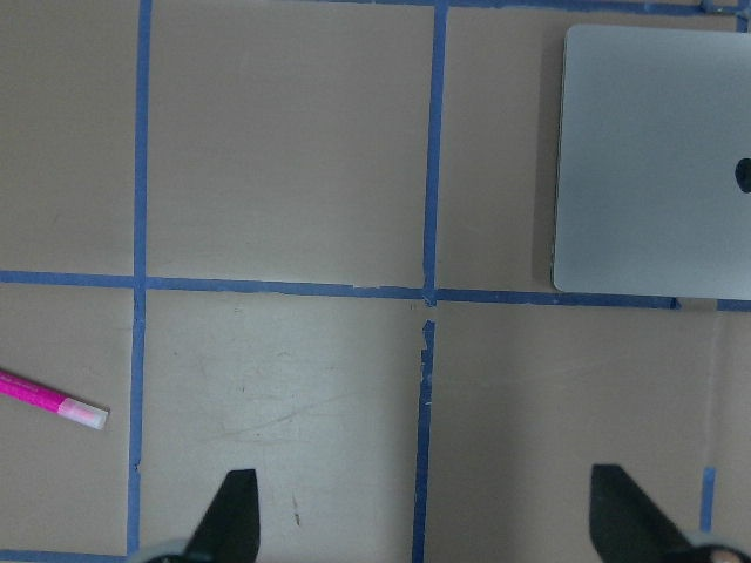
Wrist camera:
- gripper has to go left to reach the pen at pixel (14, 386)?
Options: No | Yes
- Yes
- Robot, how far forward along the gripper's axis is the pen at pixel (14, 386) from your fingertips?
Options: 19.5 cm | 28.0 cm
- 28.0 cm
